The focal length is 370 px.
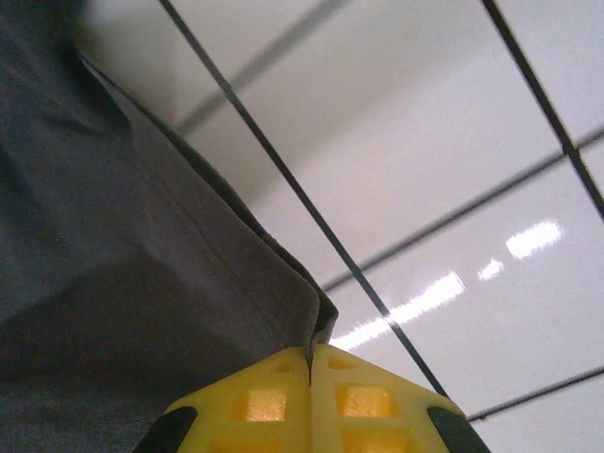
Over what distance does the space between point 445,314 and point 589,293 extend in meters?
0.060

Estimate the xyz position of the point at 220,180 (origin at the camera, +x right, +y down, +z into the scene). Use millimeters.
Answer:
(-37, -23, 171)

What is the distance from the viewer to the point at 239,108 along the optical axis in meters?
0.161

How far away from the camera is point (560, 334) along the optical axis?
16.8 centimetres

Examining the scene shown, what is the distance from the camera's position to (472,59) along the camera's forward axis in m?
0.140

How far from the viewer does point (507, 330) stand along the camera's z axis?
0.562 ft

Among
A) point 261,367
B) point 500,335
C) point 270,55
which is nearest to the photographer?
point 261,367

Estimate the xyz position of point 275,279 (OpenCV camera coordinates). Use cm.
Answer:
(-1.2, 2.2, 16.9)

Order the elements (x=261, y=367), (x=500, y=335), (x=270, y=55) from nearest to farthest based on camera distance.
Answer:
(x=261, y=367)
(x=270, y=55)
(x=500, y=335)

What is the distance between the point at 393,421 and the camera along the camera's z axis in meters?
0.058

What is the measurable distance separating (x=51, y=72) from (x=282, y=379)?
169mm

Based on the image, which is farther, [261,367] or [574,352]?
[574,352]

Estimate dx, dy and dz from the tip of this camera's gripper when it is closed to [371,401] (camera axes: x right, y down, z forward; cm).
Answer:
(1.1, -0.2, -2.3)

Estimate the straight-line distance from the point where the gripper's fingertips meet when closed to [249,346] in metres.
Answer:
0.092

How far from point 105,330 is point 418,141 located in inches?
6.89

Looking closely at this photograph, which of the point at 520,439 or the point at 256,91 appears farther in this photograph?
the point at 520,439

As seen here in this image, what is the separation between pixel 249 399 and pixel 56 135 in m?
0.160

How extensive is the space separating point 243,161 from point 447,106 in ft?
0.290

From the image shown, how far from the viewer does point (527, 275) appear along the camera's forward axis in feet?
0.531

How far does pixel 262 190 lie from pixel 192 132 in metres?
0.041

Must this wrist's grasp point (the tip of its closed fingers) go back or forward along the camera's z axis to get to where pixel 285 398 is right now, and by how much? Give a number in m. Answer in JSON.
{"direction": "back", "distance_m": 0.026}

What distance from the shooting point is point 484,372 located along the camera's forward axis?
180 mm

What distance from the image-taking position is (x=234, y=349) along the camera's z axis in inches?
7.08

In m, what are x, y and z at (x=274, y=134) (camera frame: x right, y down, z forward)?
(-0.012, -0.042, 0.162)

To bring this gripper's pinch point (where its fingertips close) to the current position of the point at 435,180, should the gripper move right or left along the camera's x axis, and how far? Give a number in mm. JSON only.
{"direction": "right", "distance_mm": 54}

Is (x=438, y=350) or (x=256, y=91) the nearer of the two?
(x=256, y=91)

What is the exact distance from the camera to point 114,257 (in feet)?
0.578
